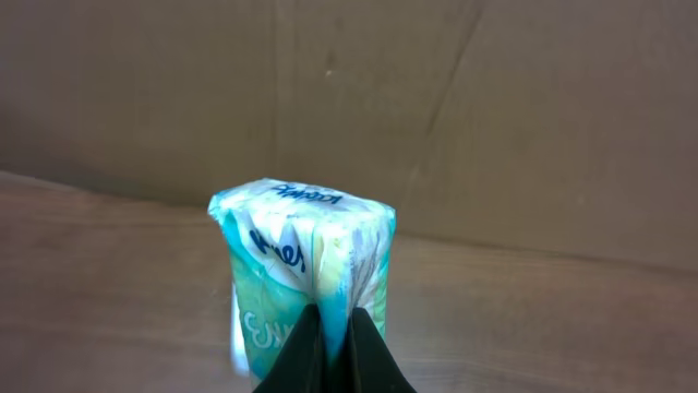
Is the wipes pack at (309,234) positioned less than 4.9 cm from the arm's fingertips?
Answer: yep
